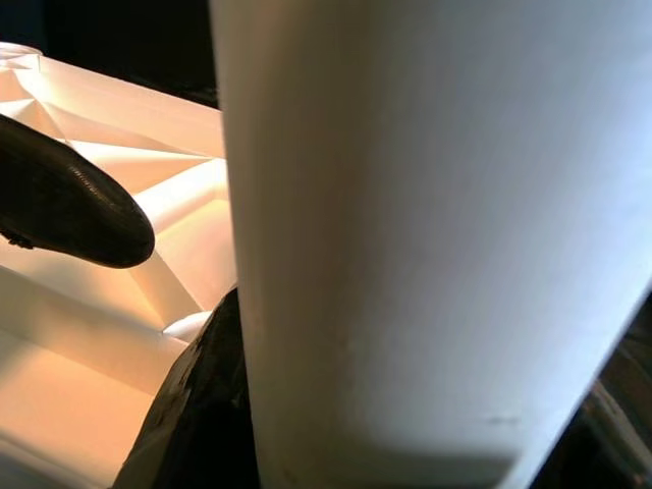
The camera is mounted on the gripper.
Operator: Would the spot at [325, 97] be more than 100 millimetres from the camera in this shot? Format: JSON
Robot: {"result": false}
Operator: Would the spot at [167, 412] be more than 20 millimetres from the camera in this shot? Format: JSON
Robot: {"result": true}
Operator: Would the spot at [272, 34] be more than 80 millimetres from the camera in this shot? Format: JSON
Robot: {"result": false}
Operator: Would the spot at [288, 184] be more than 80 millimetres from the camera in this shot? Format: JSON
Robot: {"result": false}
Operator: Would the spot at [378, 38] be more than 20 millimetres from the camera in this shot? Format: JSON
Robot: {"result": true}
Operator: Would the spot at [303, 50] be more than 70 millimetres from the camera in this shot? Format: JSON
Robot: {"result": false}
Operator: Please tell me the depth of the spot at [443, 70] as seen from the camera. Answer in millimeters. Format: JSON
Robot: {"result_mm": 40}
